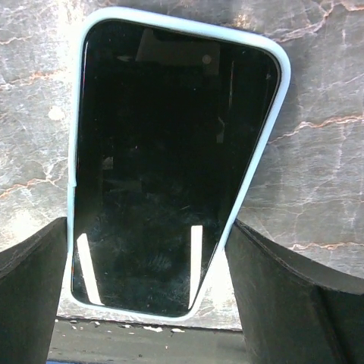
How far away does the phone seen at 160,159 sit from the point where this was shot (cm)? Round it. 12cm or so.
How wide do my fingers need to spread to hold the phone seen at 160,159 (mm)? 79mm, roughly.
